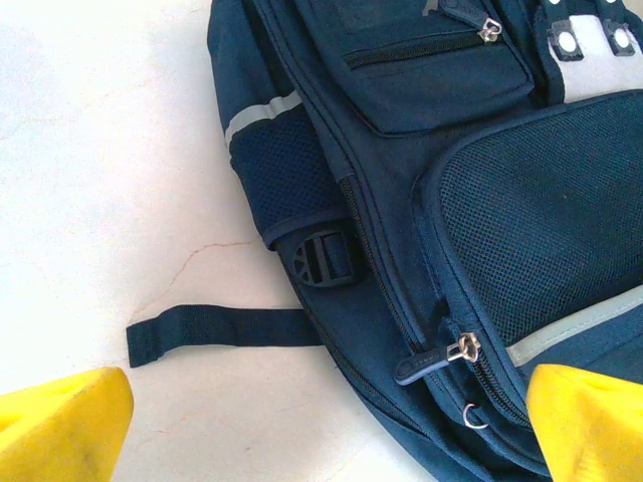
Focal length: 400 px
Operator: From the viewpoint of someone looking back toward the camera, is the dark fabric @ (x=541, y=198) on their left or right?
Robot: Left
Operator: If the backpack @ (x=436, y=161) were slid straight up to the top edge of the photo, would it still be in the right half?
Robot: Yes
